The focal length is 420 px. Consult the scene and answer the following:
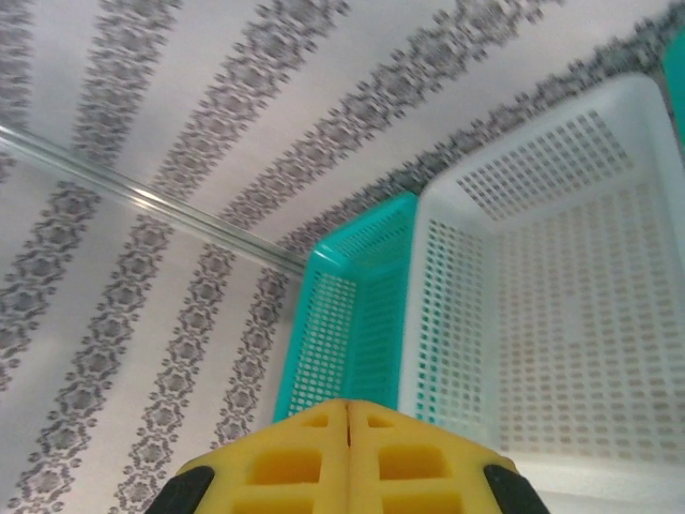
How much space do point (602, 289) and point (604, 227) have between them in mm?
67

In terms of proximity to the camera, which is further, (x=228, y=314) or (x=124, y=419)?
(x=228, y=314)

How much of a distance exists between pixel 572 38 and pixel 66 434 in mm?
845

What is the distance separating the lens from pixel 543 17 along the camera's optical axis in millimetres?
383

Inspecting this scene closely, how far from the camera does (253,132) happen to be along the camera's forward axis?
60.1 cm

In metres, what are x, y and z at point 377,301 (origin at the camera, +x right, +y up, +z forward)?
(0.057, -0.066, 0.696)

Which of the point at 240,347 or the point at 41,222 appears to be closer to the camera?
the point at 41,222

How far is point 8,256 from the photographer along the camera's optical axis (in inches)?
25.78

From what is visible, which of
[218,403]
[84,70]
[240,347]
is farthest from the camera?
[240,347]

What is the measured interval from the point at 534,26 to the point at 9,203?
780 mm

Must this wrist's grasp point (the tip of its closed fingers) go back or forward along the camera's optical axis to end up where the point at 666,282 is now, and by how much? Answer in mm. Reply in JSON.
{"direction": "forward", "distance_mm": 267}

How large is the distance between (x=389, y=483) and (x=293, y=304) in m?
0.90

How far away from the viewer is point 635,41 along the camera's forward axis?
385mm

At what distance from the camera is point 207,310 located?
0.83 metres

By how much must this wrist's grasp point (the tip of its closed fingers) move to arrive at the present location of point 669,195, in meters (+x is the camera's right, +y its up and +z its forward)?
(0.232, 0.082, 0.203)

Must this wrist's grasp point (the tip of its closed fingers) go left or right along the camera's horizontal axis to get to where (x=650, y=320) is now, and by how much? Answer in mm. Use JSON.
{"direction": "right", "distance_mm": 264}

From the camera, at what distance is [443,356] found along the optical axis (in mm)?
456

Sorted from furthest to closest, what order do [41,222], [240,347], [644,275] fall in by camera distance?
[240,347], [41,222], [644,275]

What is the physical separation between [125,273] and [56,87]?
0.32 m

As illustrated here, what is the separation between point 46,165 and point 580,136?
796 millimetres

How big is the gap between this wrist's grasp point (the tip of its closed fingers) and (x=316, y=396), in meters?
0.58

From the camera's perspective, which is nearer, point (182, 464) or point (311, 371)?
point (311, 371)

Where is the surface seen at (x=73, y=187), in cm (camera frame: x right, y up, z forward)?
(-47.2, 12.9, 73.1)

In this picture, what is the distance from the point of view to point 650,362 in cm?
34.8

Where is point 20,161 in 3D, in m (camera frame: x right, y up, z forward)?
(-0.536, 0.167, 0.693)

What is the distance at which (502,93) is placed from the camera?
1.525 ft

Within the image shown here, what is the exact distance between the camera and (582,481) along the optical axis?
0.36 metres
